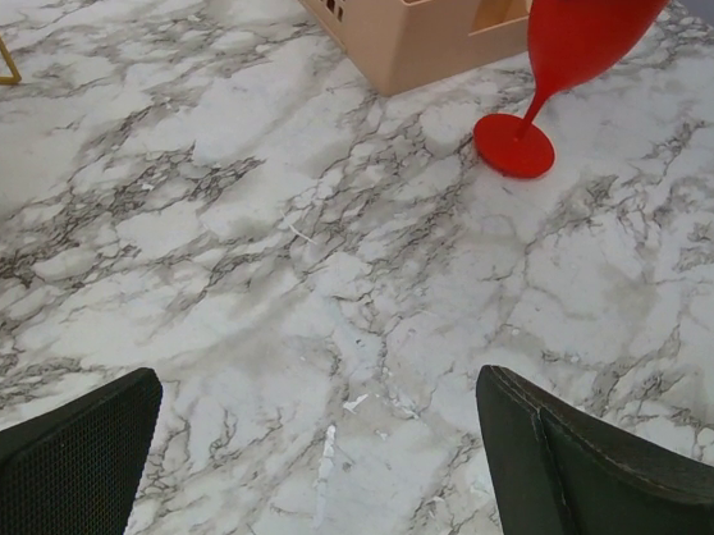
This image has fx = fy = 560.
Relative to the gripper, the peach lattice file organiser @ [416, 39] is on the right.
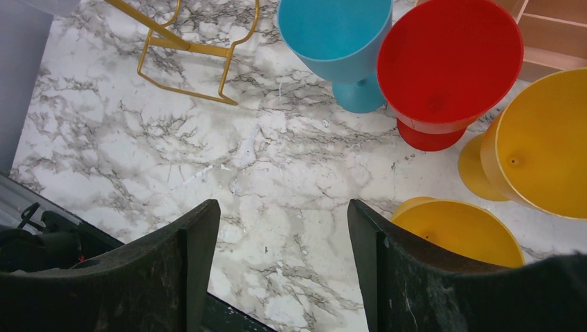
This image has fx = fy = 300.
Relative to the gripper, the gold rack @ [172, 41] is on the left.
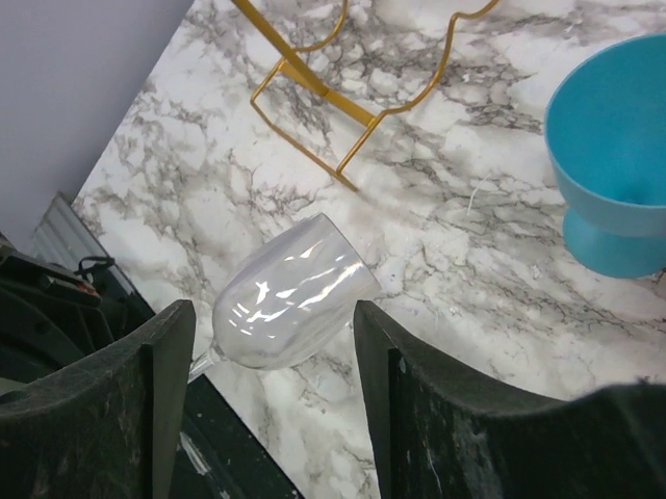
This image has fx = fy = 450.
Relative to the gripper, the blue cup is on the right.
